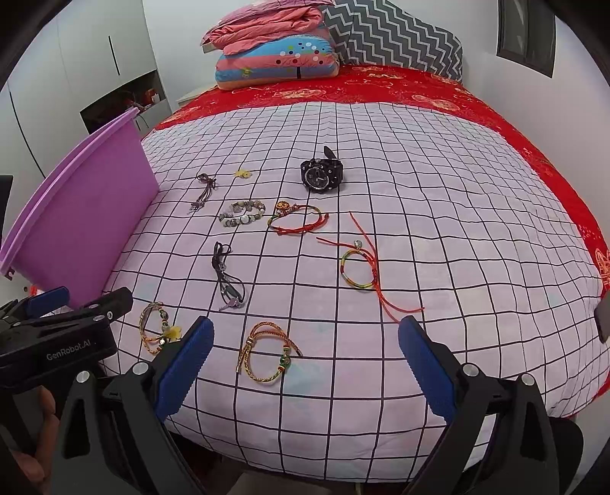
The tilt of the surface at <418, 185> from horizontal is 0 degrees.
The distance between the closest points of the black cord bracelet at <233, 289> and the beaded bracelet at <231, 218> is 0.037 m.
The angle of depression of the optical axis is 51 degrees.
